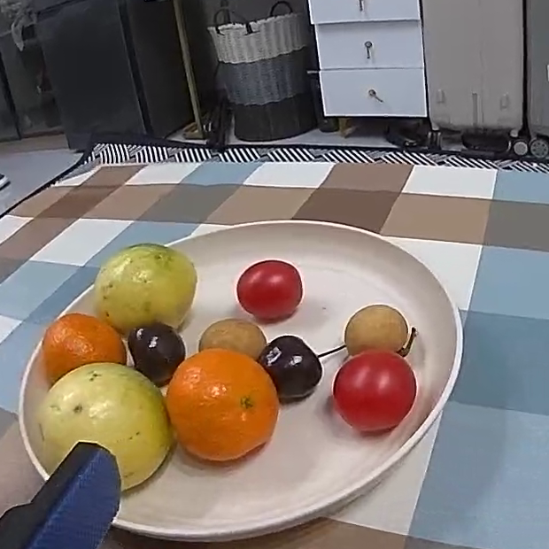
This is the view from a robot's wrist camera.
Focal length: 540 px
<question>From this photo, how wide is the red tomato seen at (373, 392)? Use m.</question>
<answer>0.031 m</answer>
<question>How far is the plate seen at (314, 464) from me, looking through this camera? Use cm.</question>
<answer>19.8 cm</answer>
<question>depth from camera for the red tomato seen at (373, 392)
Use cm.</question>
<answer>19.4 cm</answer>
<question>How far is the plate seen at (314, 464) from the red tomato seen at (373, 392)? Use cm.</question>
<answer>3.6 cm</answer>
